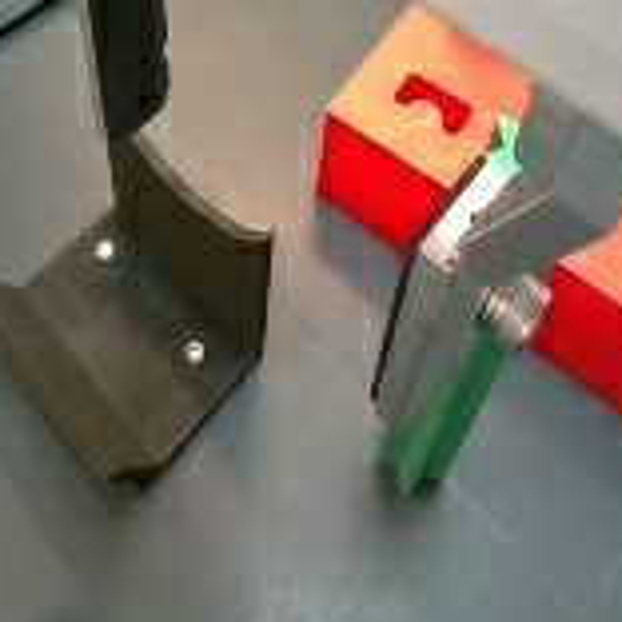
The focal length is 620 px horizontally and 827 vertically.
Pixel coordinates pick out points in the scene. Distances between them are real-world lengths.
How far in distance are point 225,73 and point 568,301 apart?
0.26m

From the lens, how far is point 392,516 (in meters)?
0.31

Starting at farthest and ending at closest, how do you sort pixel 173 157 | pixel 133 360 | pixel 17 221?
1. pixel 173 157
2. pixel 17 221
3. pixel 133 360

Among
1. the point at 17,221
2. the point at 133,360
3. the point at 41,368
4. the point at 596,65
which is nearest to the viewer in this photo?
the point at 596,65

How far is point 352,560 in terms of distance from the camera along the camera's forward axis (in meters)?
0.30

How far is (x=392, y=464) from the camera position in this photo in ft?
1.06

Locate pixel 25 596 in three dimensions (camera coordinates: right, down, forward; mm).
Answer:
(-131, 99, 267)

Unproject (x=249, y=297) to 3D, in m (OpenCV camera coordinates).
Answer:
(-0.032, -0.005, 0.315)

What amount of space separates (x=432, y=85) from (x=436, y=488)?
0.18 metres

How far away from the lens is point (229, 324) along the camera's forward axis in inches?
13.49

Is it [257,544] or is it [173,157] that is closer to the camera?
[257,544]

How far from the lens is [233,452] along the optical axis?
12.45 inches

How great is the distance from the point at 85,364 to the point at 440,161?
211 millimetres

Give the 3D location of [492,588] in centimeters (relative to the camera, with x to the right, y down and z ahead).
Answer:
(8.5, 9.8, 30.2)

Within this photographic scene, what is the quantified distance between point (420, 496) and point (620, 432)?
0.12 m

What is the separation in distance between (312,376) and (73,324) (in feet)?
0.44

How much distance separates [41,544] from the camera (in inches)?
11.01

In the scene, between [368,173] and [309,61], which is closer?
[368,173]

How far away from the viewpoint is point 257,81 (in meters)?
0.45

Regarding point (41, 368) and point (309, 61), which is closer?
point (41, 368)

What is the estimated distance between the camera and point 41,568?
27.4 cm

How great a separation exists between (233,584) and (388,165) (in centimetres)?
19.3

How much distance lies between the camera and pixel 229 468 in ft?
1.02
